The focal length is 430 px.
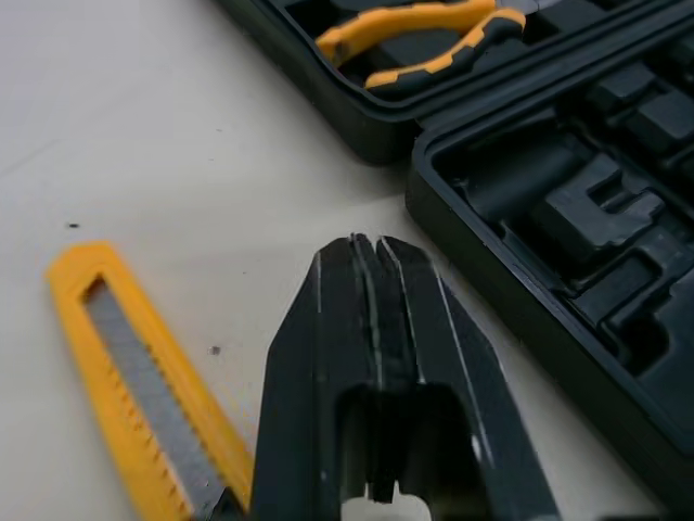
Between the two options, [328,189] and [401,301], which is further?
[328,189]

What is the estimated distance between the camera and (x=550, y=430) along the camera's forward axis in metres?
0.119

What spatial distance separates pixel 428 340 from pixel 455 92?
5.18 inches

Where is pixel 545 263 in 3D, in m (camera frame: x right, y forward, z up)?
(0.064, 0.138, -0.001)

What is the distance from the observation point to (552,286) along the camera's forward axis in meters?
0.129

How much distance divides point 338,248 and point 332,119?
110 mm

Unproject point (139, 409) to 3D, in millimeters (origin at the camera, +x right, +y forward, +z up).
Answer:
(-59, 121, -43)

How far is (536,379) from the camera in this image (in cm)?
12.9

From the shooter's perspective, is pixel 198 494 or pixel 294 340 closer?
pixel 294 340

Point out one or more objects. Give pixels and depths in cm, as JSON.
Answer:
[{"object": "yellow utility knife", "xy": [141, 396], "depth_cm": 12.3}]

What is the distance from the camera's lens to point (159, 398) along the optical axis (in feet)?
0.400

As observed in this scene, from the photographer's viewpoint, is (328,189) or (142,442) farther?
(328,189)

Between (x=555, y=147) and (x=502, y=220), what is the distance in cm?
4.4

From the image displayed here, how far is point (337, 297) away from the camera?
6.7 cm

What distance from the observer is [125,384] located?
0.410ft

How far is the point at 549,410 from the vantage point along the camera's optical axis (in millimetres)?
122

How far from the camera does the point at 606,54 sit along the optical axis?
18.2 cm
